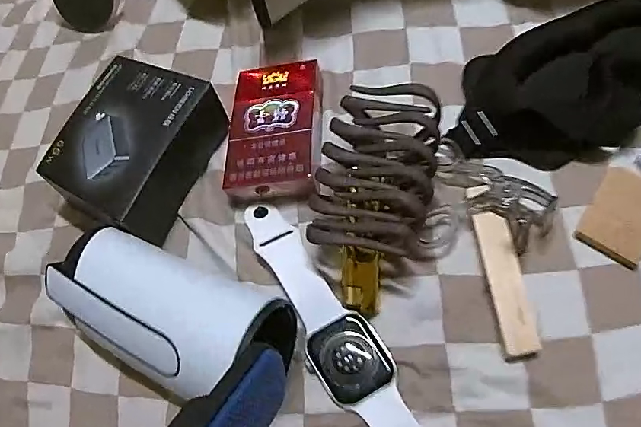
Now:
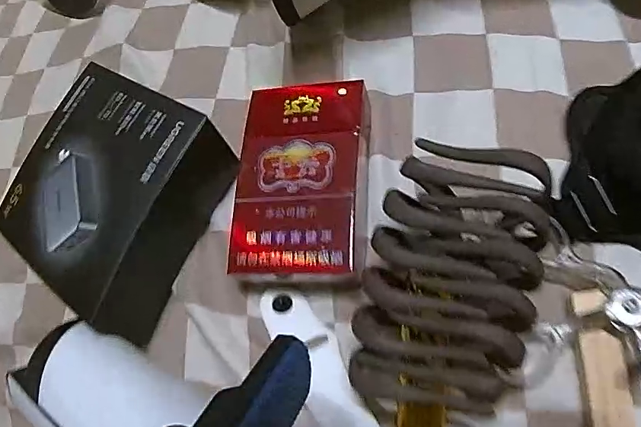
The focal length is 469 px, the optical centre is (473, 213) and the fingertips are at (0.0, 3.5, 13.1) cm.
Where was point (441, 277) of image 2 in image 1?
[369, 167]
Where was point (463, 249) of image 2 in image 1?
[384, 148]
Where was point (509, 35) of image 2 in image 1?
[422, 27]
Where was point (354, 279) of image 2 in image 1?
[311, 182]
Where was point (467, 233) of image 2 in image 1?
[387, 138]
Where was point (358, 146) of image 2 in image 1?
[314, 102]
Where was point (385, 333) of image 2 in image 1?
[332, 203]
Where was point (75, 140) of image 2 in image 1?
[109, 105]
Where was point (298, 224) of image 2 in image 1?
[272, 150]
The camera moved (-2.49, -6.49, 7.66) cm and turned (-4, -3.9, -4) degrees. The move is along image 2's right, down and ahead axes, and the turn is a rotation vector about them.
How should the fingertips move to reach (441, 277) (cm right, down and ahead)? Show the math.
In image 1: (369, 167)
Lens distortion: small
Corrected for the turn = (369, 167) rotated by (4, 3.9, 4) degrees = (406, 128)
Disparity in y = 128 - 277 = -149 px
Pixels from centre = 128 - 213 = -85 px
Depth = (focal length * move down - pixels from centre * move ahead) / disparity = (469 * (-6.49) - (-85) * 7.66) / (-149) = (-3043.81 - (-651.1)) / (-149) = -2392.71 / (-149) = 16.1 cm
Right of the camera = (x - centre x) * depth / focal length = (441 - 473) * 16.1 / 469 = -1.1 cm
Down from the camera = (y - centre y) * depth / focal length = (277 - 213) * 16.1 / 469 = 2.2 cm
From the fingertips = (right, down, depth) - fingertips = (-1.1, 2.2, 16.1) - (0.0, 3.5, 13.1) = (-1.1, -1.3, 3.0) cm
Between the fingers? no
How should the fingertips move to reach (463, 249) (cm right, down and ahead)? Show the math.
In image 1: (384, 148)
Lens distortion: small
Corrected for the turn = (384, 148) rotated by (4, 3.9, 4) degrees = (422, 110)
Disparity in y = 110 - 249 = -139 px
Pixels from centre = 110 - 213 = -103 px
Depth = (focal length * move down - pixels from centre * move ahead) / disparity = (469 * (-6.49) - (-103) * 7.66) / (-139) = (-3043.81 - (-788.98)) / (-139) = -2254.83 / (-139) = 16.2 cm
Right of the camera = (x - centre x) * depth / focal length = (463 - 473) * 16.2 / 469 = -0.3 cm
Down from the camera = (y - centre y) * depth / focal length = (249 - 213) * 16.2 / 469 = 1.2 cm
From the fingertips = (right, down, depth) - fingertips = (-0.3, 1.2, 16.2) - (0.0, 3.5, 13.1) = (-0.3, -2.3, 3.1) cm
Between the fingers? no
